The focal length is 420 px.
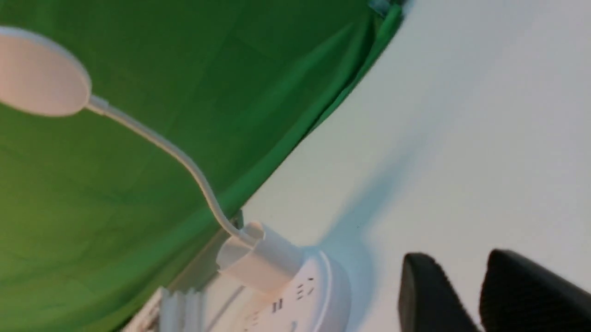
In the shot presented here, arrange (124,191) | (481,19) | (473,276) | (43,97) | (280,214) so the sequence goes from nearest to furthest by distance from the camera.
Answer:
(473,276) < (43,97) < (481,19) < (280,214) < (124,191)

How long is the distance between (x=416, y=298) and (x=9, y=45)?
329mm

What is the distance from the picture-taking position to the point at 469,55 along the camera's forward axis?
44.9 centimetres

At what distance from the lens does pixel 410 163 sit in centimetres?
42.5

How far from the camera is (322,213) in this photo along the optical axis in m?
0.495

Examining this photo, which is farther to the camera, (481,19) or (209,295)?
(209,295)

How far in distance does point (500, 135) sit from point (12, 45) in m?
0.378

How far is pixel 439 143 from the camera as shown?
0.407 meters

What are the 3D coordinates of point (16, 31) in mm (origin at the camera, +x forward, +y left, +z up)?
(292, 200, 99)

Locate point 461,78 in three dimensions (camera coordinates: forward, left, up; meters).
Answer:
(0.437, -0.164, 0.099)

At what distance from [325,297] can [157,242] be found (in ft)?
1.400

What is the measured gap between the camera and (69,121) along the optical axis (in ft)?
1.949

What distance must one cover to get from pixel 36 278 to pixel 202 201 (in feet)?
1.014

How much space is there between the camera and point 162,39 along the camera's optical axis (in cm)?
57.5

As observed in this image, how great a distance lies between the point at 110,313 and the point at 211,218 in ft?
0.908

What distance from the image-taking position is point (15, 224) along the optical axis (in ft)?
2.122

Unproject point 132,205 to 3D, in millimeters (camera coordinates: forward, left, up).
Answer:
(670, 273, -52)

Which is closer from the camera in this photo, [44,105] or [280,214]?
[44,105]

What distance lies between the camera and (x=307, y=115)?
25.40 inches

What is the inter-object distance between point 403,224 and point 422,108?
14.7 cm

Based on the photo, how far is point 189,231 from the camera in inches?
26.90

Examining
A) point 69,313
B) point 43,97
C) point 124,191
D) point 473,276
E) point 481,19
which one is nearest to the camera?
point 473,276
